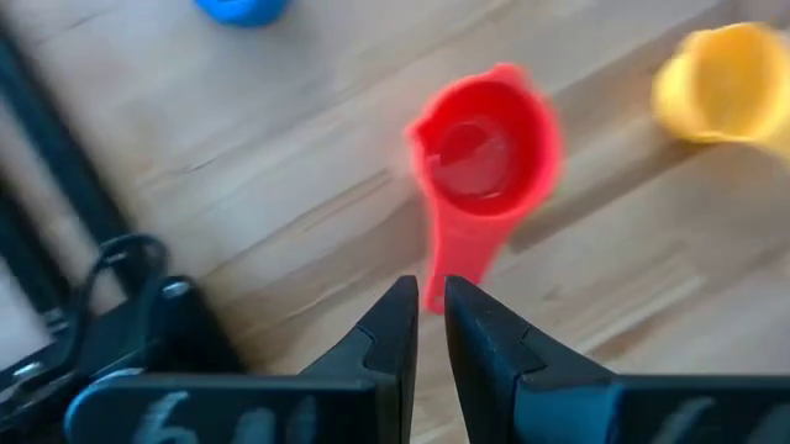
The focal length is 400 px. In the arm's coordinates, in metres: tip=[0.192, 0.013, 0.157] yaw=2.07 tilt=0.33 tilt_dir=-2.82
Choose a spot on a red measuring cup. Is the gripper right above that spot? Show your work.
Red measuring cup: pixel (484, 133)
Going straight down, the gripper lands at: (397, 248)
Gap right in the picture: about 0.057 m
Gap up in the picture: about 0.078 m
Picture right, in the arm's axes = (cos(yaw), sin(yaw)) = (cos(2.07), sin(2.07)) = (-0.479, 0.878)
Picture up, in the arm's axes = (-sin(yaw), cos(yaw)) = (-0.878, -0.479)
Move = gap right * picture right + gap up * picture up = 0.057 * (-0.479, 0.878) + 0.078 * (-0.878, -0.479) = (-0.096, 0.013) m
Goal = tip + move = (0.192, 0.013) + (-0.096, 0.013) = (0.096, 0.026) m
Distance to move = sqrt((-0.096)^2 + 0.013^2) = 0.097 m
Lined up (within 0.02 m)? 0.097 >= 0.02, so no
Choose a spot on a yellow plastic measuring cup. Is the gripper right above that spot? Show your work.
Yellow plastic measuring cup: pixel (722, 82)
Going straight down, the gripper lands at: (397, 248)
Gap right in the picture: about 0.227 m
Gap up in the picture: about 0.118 m
Picture right, in the arm's axes = (cos(yaw), sin(yaw)) = (cos(2.07), sin(2.07)) = (-0.479, 0.878)
Picture up, in the arm's axes = (-sin(yaw), cos(yaw)) = (-0.878, -0.479)
Move = gap right * picture right + gap up * picture up = 0.227 * (-0.479, 0.878) + 0.118 * (-0.878, -0.479) = (-0.212, 0.143) m
Goal = tip + move = (0.192, 0.013) + (-0.212, 0.143) = (-0.020, 0.156) m
Distance to move = sqrt((-0.212)^2 + 0.143^2) = 0.256 m
Lined up (within 0.02 m)? 0.256 >= 0.02, so no
